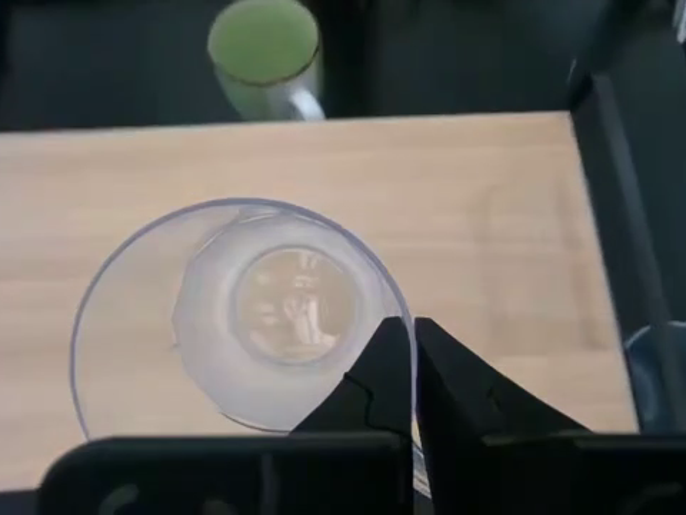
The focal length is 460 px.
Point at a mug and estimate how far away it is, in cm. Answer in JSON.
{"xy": [265, 35], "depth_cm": 35.4}
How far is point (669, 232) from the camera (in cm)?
41.9
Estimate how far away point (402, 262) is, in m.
0.254
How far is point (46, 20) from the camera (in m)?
0.480
